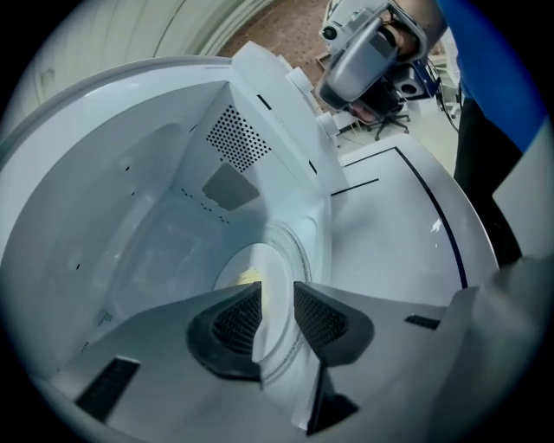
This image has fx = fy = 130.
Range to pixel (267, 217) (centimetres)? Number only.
23.0
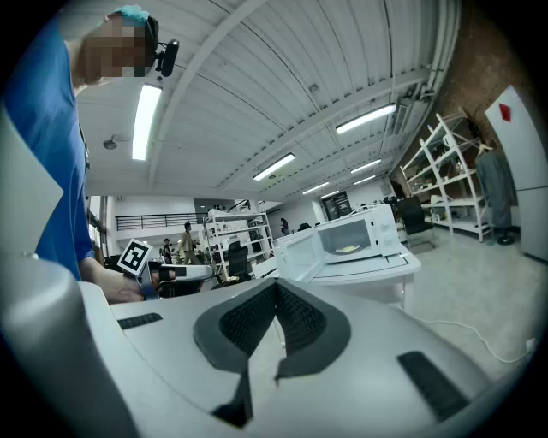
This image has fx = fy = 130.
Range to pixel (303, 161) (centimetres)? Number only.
353.4
